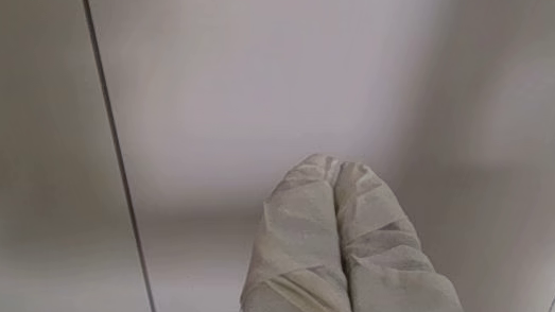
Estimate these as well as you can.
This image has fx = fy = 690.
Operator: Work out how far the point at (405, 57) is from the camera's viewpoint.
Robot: That's 56.8 cm.
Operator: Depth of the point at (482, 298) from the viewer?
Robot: 79.3 cm from the camera.
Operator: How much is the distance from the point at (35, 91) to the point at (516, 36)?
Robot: My estimate is 37.9 cm.
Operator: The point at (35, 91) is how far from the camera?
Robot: The point at (35, 91) sits about 54.0 cm away.
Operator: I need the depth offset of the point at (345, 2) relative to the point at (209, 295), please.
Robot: Roughly -20.4 cm.
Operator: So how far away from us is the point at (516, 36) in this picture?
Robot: About 56.7 cm.
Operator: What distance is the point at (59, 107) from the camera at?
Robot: 55.2 cm or so.
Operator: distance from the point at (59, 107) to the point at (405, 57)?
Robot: It's about 27.7 cm.
